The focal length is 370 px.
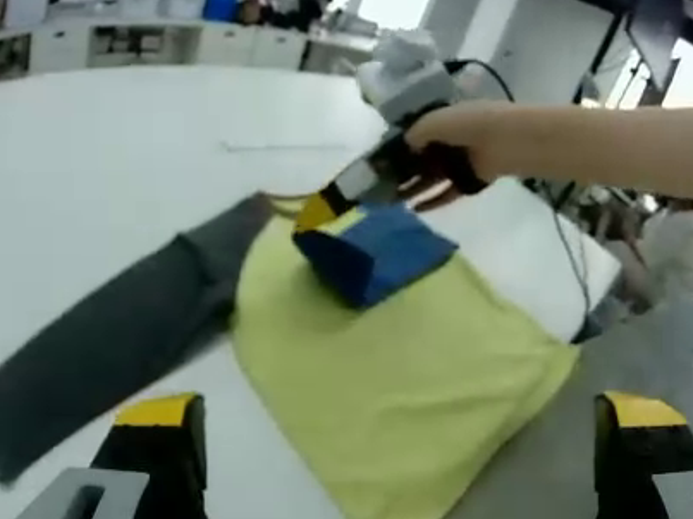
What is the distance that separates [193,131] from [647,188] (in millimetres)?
681

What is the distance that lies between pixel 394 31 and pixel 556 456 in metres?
0.419

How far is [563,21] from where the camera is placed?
11.714ft

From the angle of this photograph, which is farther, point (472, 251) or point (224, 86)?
point (224, 86)

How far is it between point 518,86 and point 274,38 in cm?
375.8

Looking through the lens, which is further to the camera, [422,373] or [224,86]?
[224,86]

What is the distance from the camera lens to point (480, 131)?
0.242 metres

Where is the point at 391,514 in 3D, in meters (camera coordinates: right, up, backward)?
(0.025, -0.188, -0.220)

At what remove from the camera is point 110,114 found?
22.81 inches

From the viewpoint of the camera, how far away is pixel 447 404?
31.4cm

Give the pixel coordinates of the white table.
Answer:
(21,188)

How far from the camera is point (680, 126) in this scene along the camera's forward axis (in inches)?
6.54

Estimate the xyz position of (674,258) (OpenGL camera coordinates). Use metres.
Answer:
(1.516, -0.015, -1.192)

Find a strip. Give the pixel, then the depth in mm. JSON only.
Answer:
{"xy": [282, 146], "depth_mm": 655}

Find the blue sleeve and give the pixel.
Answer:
[370, 251]

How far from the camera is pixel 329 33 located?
3.029m

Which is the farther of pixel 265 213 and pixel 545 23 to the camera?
pixel 545 23

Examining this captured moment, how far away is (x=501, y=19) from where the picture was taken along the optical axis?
12.011ft

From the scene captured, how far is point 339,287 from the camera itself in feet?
1.219

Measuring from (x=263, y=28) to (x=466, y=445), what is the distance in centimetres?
262.3
